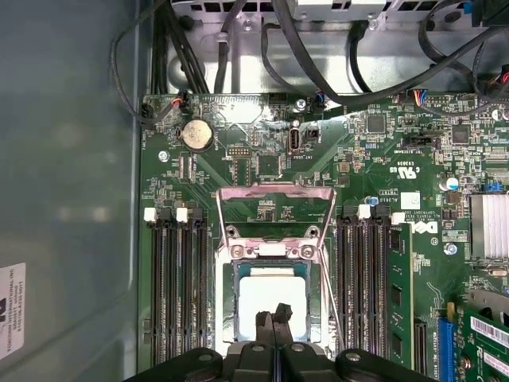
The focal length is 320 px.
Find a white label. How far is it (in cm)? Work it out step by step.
Pixel: (13, 286)
Endpoints: (12, 266), (12, 352)
Span in pixels = 352 - 266 = 86 px
Real span ≈ 3.0 cm
Distance = focal length × real span / span in pixels = 320 × 3.0 / 86 = 11.2 cm
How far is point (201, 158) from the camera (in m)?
0.222
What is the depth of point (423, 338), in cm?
20.4
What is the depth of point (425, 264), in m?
0.215
